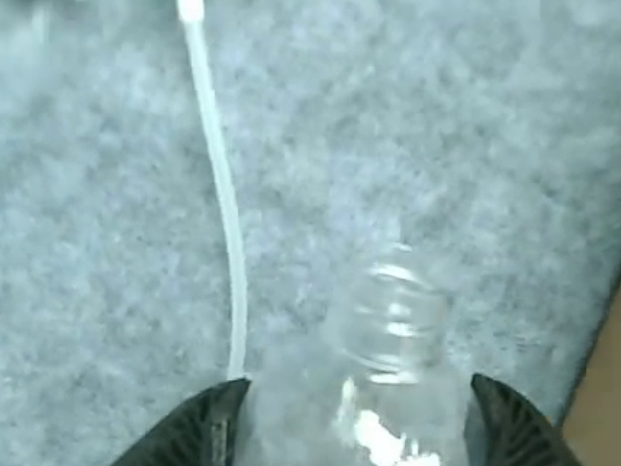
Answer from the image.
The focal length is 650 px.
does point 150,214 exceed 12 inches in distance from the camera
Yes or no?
No.
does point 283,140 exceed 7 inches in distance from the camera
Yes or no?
No.
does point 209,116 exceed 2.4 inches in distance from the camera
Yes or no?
Yes.
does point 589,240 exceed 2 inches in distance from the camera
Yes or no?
Yes.
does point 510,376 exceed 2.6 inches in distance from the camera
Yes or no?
Yes.
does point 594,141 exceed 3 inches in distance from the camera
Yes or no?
Yes.
